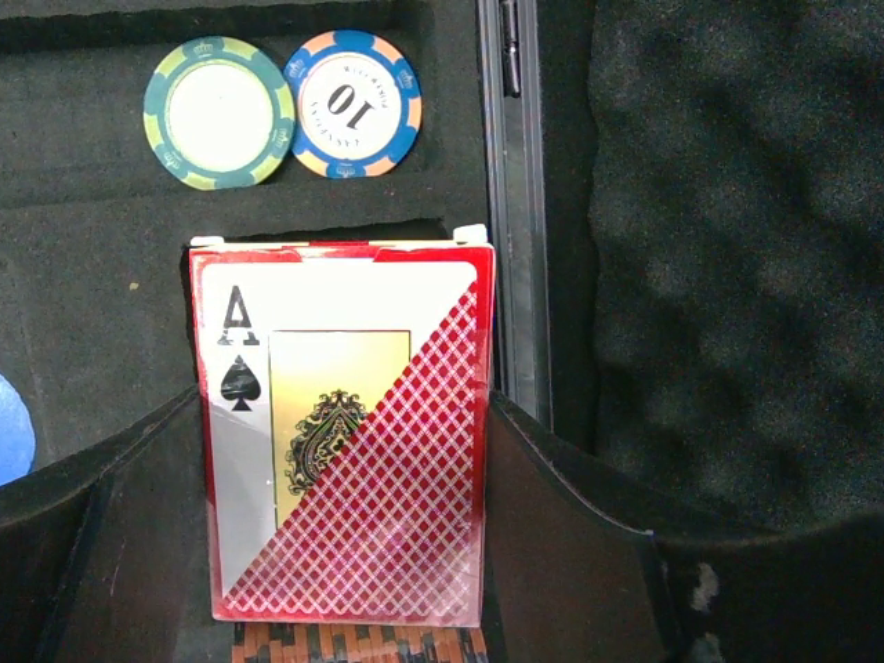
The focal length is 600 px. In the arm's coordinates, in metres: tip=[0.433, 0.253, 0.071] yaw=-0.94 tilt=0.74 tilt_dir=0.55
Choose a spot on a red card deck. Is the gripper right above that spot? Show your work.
Red card deck: pixel (343, 328)
Going straight down, the gripper lands at: (345, 403)
Offset right in the image ≈ 0.000 m
Offset up in the image ≈ 0.021 m
Image right, in the arm's axes = (cos(yaw), sin(yaw)) = (cos(-0.94), sin(-0.94)) = (0.590, -0.808)
Image up, in the arm's axes = (-sin(yaw), cos(yaw)) = (0.808, 0.590)
Move = offset right * image right + offset up * image up = 0.000 * (0.590, -0.808) + 0.021 * (0.808, 0.590) = (0.017, 0.012) m
Target = tip + move = (0.433, 0.253) + (0.017, 0.012) = (0.450, 0.265) m
Distance to move = sqrt(0.017^2 + 0.012^2) = 0.021 m
Lined up (within 0.02 m)? 0.021 >= 0.02, so no
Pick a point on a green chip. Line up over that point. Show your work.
Green chip: pixel (217, 113)
Going straight down, the gripper lands at: (345, 403)
Offset right in the image ≈ -0.032 m
Offset up in the image ≈ 0.073 m
Image right, in the arm's axes = (cos(yaw), sin(yaw)) = (cos(-0.94), sin(-0.94)) = (0.590, -0.808)
Image up, in the arm's axes = (-sin(yaw), cos(yaw)) = (0.808, 0.590)
Move = offset right * image right + offset up * image up = -0.032 * (0.590, -0.808) + 0.073 * (0.808, 0.590) = (0.040, 0.069) m
Target = tip + move = (0.433, 0.253) + (0.040, 0.069) = (0.473, 0.322) m
Distance to move = sqrt(0.040^2 + 0.069^2) = 0.080 m
Lined up to begin with (within 0.02 m)? 0.080 >= 0.02, so no
